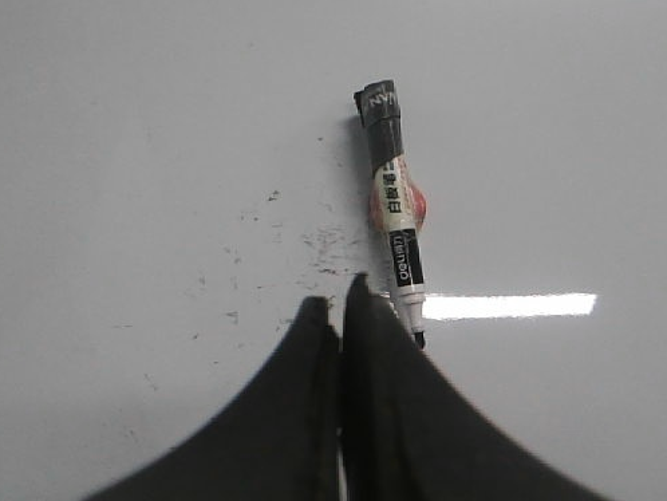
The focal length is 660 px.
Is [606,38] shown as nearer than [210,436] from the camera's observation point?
No

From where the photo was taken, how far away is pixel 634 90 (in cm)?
36.4

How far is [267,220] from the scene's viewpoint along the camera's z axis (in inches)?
13.94

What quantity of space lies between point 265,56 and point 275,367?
11.76 inches

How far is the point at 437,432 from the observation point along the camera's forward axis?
0.078m

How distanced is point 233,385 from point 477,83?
0.690 feet

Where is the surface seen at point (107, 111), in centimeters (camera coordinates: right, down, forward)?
(-12.4, -7.6, 36.1)

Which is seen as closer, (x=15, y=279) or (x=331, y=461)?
(x=331, y=461)

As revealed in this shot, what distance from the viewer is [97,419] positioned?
13.39 inches

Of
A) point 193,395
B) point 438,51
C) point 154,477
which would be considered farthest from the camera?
point 438,51

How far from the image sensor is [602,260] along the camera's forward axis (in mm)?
352

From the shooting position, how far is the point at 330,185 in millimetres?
357

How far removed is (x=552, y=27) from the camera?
0.368 m

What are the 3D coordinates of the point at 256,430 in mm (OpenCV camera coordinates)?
(-9, 20, 77)

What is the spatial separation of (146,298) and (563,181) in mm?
232

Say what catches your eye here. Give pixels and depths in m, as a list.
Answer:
- white marker [395,201]: 0.329 m

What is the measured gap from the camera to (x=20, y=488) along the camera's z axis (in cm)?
33.6

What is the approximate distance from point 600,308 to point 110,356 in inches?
10.04
